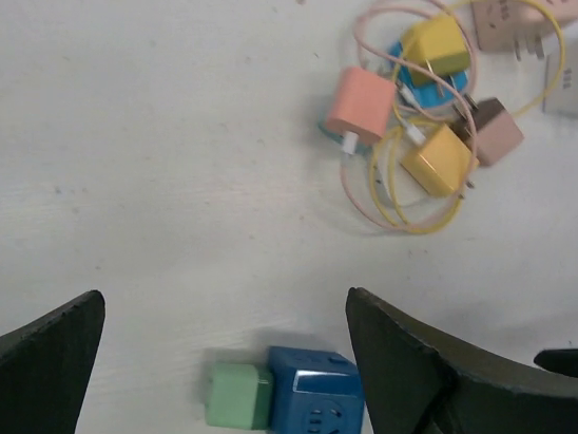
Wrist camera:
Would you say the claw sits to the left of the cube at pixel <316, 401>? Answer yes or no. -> Yes.
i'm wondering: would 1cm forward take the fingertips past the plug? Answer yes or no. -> No.
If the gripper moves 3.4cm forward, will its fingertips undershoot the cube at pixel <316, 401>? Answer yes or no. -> No.
